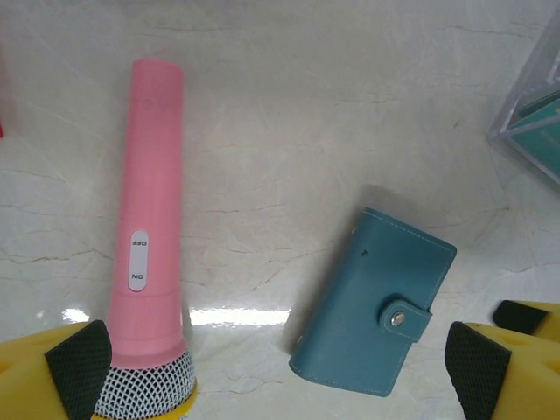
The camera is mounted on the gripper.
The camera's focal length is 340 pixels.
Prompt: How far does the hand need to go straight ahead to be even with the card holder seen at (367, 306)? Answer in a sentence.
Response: Depth-wise, along the approach, the card holder seen at (367, 306) lies in front of the fingers by 3.3 in.

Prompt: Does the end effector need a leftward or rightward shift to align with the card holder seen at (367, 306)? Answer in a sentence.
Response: To reach the card holder seen at (367, 306), the hand has to go right.

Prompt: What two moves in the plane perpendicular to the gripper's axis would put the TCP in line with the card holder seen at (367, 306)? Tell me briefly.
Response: The gripper should go 2.1 in right and 2.5 in down.

